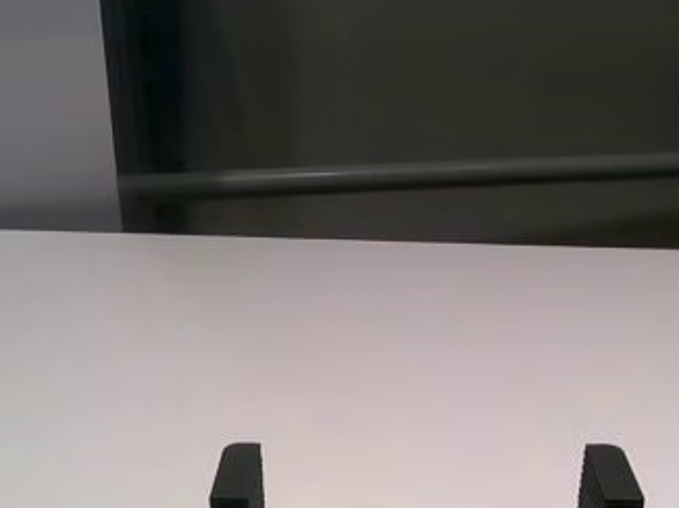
The camera sees the point at (98, 48) at a depth of 18 in.
The segment joining the point at (82, 17) and the point at (644, 379) has a length of 13 in.
The z-distance from the camera to the point at (319, 11) is 21 in.
Of the point at (350, 432) and the point at (63, 69), the shallower in depth is the point at (350, 432).
